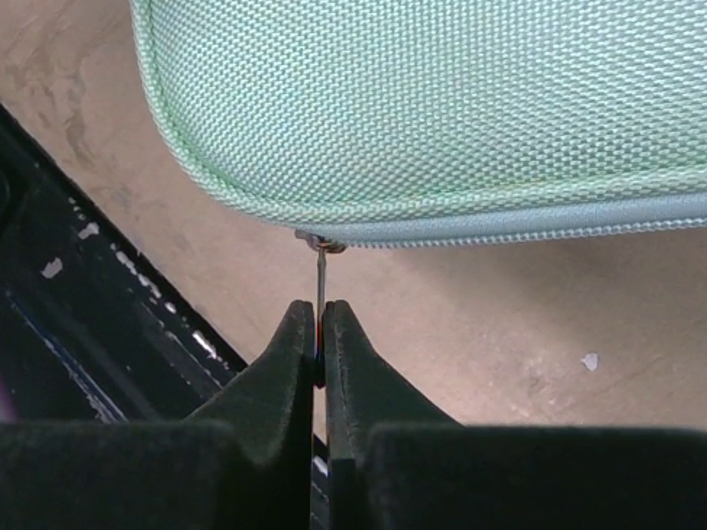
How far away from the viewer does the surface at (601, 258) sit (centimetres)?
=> 20.4 cm
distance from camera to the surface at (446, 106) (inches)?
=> 5.0 in
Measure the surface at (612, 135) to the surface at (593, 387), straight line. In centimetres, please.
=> 11.8 cm
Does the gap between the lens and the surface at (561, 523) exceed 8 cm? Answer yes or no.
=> no
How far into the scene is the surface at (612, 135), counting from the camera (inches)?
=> 4.6 in
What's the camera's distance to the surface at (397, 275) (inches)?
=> 9.1 in
